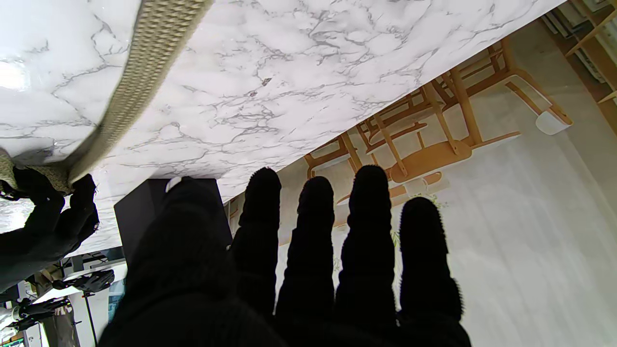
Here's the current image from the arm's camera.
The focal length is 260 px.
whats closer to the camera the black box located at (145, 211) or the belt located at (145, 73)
That would be the belt.

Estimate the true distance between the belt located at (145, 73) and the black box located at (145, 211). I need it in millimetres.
Somewhere around 311 mm.

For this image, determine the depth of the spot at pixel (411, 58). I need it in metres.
Estimated at 0.350 m.

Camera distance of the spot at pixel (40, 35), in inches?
It's 6.5 in away.

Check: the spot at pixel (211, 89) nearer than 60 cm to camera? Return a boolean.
True

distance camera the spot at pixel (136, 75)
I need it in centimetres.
Close to 22.0 cm.

